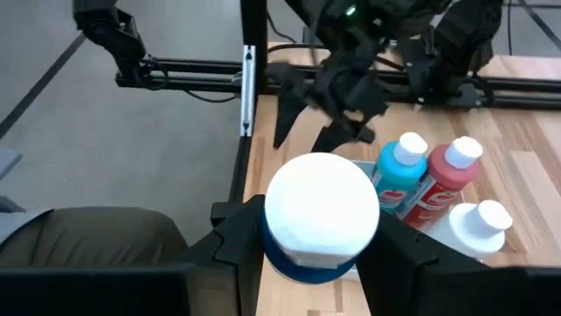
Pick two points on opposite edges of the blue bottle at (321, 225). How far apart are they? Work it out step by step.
Physical size ≈ 3.9 cm
Edges: (321, 153), (321, 283)
Size in the image = 283 − 153 = 130 px
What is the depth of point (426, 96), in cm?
53.6
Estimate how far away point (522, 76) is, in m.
0.601
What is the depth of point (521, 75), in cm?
60.3
